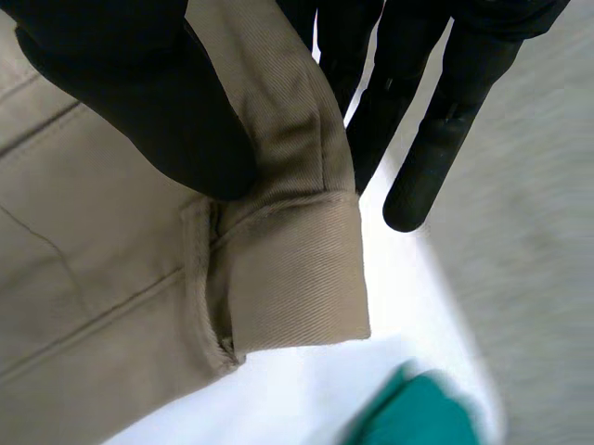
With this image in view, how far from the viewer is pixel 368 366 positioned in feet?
1.239

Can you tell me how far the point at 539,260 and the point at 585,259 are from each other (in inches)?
2.10

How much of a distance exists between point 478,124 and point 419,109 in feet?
0.318

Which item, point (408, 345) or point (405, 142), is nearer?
point (408, 345)

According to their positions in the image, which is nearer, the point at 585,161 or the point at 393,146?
the point at 585,161

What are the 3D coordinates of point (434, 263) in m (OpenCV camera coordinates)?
(0.241, 0.076, 0.625)

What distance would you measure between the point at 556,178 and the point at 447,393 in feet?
1.162

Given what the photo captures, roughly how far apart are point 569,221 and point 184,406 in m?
0.550

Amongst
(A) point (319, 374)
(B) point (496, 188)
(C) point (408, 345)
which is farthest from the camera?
(B) point (496, 188)

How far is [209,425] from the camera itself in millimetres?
239

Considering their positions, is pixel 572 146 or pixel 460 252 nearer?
pixel 572 146

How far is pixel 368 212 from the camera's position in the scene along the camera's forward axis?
51.5 centimetres

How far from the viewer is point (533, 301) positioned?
1.810ft

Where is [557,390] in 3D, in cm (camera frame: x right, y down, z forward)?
(39.9, 26.0, 54.8)

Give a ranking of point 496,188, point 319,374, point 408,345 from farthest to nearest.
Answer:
point 496,188
point 408,345
point 319,374

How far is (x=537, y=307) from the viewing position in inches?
21.63

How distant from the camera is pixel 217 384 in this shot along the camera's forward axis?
253 mm

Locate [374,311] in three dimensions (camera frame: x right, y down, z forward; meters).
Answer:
(0.094, 0.108, 0.426)

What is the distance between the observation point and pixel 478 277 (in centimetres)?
59.6

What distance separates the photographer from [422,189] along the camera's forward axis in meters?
0.127

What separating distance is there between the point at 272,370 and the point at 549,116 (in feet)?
1.670

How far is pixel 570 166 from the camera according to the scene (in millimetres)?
502

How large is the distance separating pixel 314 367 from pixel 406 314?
0.670ft
